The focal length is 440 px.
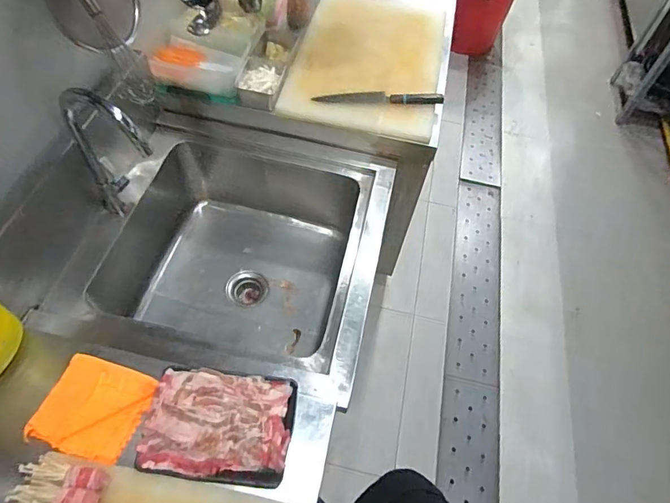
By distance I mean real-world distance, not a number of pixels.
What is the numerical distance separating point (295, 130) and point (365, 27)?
423mm

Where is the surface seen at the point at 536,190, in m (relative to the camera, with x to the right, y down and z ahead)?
(0.955, -0.290, 2.090)

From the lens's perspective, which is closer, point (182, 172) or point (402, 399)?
point (182, 172)

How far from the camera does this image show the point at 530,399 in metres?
1.54

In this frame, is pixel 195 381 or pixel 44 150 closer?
pixel 195 381

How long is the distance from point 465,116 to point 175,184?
1.62 meters

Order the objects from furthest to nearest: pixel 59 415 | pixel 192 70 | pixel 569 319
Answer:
pixel 569 319 > pixel 192 70 > pixel 59 415

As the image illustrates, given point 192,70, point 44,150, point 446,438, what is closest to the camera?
point 44,150

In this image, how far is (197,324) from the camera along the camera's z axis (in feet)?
3.73

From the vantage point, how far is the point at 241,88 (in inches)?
42.23

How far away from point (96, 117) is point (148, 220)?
292mm

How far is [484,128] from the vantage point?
7.316ft

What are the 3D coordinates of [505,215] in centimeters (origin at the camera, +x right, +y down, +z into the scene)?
(75.4, -15.9, 195.7)

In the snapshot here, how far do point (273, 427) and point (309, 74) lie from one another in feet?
2.86

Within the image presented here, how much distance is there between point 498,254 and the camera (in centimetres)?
182.3

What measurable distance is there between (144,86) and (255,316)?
601 millimetres

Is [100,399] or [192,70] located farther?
[192,70]

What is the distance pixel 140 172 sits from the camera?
1.05m

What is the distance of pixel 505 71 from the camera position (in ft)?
8.14

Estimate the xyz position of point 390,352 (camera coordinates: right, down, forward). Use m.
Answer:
(0.197, 0.360, 1.578)

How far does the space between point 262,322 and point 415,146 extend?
59.3 cm

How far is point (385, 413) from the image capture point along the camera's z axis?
4.785 ft

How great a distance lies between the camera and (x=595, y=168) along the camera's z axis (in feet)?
7.44
